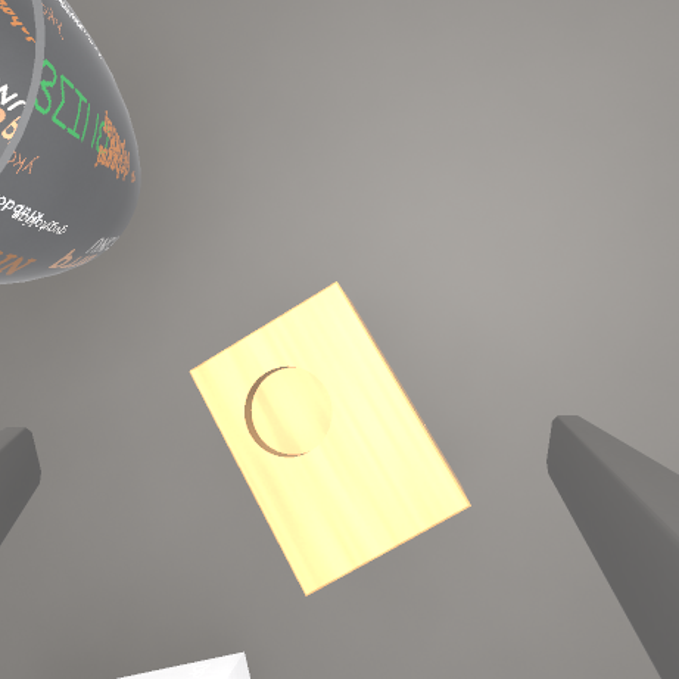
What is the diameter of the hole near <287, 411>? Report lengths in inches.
1

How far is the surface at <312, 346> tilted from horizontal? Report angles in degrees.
0

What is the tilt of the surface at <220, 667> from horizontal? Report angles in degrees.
90

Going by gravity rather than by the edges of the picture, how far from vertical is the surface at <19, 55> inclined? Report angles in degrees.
18

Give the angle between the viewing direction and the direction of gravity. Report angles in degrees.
9

